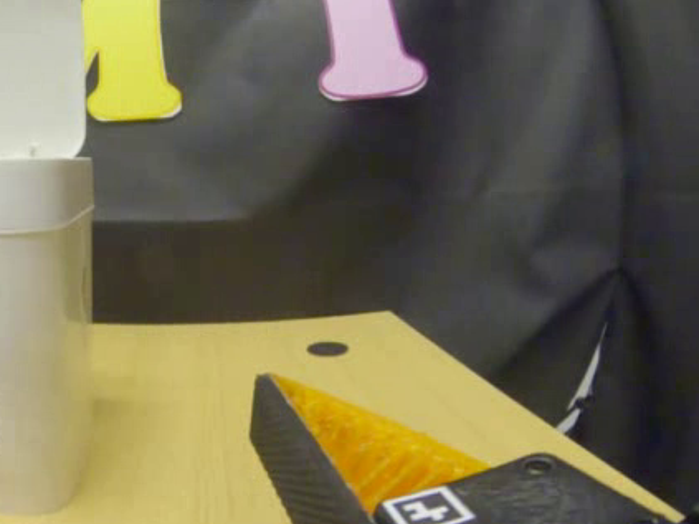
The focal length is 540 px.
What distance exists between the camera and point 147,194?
0.741m

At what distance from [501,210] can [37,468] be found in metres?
0.745

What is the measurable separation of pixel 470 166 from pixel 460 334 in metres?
0.307

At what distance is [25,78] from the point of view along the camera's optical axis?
0.372 meters

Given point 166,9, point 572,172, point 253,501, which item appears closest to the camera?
point 253,501

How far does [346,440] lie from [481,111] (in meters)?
0.762

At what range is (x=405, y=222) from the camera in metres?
0.829

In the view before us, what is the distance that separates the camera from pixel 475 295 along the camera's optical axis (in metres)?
0.871

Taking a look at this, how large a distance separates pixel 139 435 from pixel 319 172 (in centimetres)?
48.5

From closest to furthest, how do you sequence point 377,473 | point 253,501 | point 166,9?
point 377,473 < point 253,501 < point 166,9

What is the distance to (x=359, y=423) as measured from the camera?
137mm

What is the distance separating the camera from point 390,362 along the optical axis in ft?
2.249

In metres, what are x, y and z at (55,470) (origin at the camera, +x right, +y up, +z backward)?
(-0.192, -0.188, -0.322)

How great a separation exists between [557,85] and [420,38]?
0.845ft

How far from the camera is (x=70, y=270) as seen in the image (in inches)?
12.71

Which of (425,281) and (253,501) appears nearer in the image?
(253,501)

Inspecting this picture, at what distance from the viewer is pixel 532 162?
0.822 meters

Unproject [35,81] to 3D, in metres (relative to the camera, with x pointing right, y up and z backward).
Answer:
(-0.270, 0.178, -0.376)

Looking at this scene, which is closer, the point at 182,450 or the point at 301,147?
the point at 182,450

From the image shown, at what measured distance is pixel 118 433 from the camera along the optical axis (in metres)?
0.475

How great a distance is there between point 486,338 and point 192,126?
0.631m

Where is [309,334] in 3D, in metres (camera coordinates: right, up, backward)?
(-0.053, -0.121, -0.782)

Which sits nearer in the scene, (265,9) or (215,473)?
(215,473)
